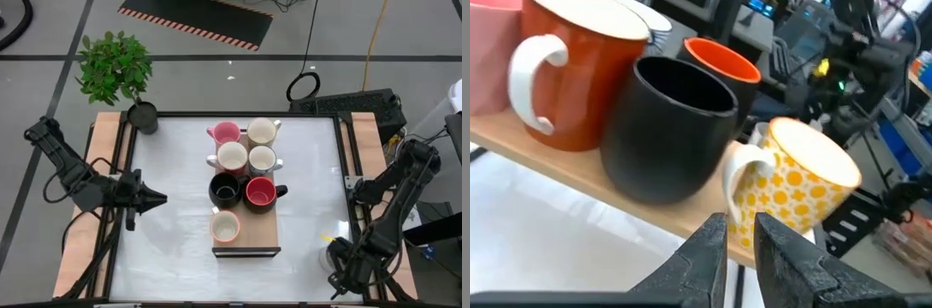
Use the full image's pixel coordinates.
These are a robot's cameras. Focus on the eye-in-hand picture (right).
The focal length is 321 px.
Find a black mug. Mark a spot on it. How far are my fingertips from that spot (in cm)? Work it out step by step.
Where the fingertips would meet: pixel (742, 232), depth ≈ 11.0 cm
Black mug: pixel (666, 128), depth ≈ 22.6 cm
Ahead = object depth - fingertip depth = 22.6 - 11.0 = 11.6 cm
Right of the fingertips ≈ -4.3 cm
Down from the fingertips ≈ -5.2 cm
Total distance = sqrt(ahead^2 + right^2 + down^2) = sqrt(11.6^2 + (-4.3)^2 + (-5.2)^2) = 13.4 cm
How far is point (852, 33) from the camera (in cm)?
50.5
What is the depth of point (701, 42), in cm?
35.5
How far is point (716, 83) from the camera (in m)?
0.28
